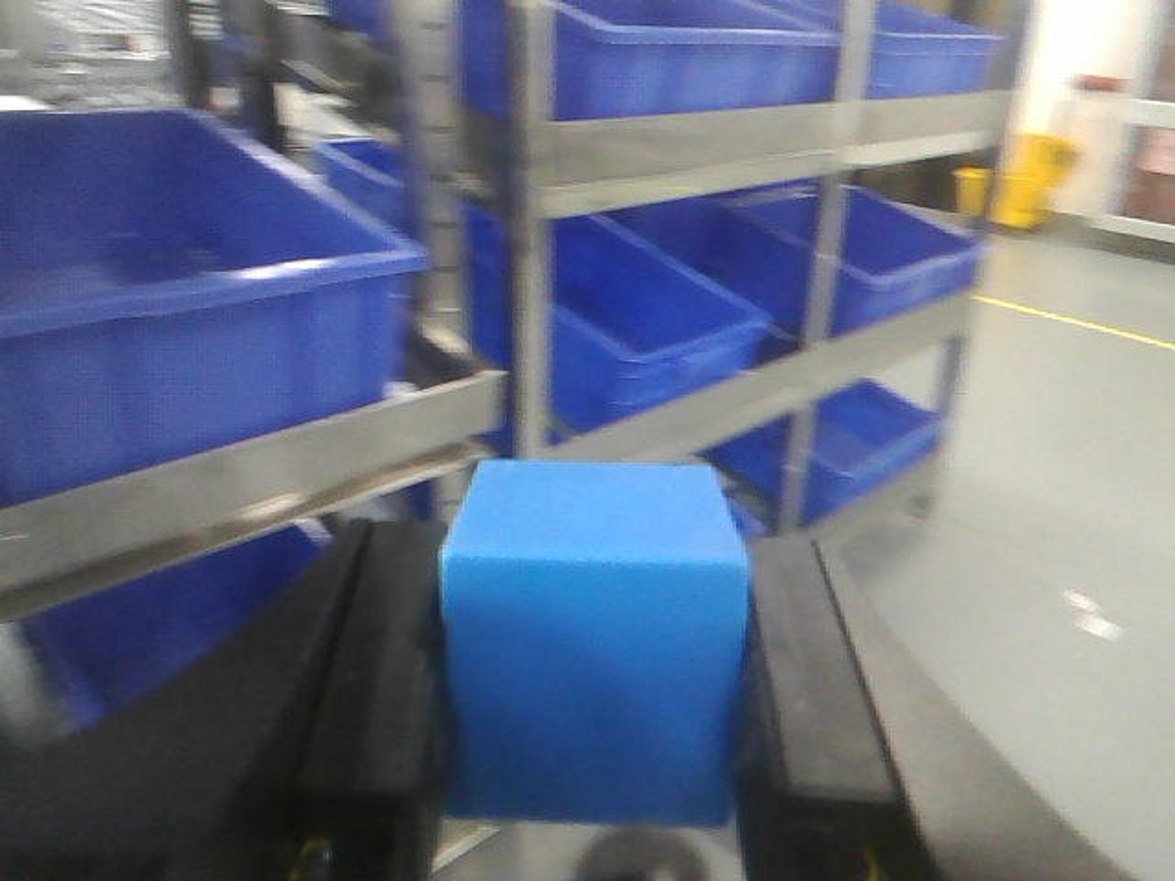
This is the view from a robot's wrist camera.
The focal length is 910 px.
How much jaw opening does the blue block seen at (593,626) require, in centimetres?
3 centimetres
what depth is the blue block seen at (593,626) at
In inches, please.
4 inches
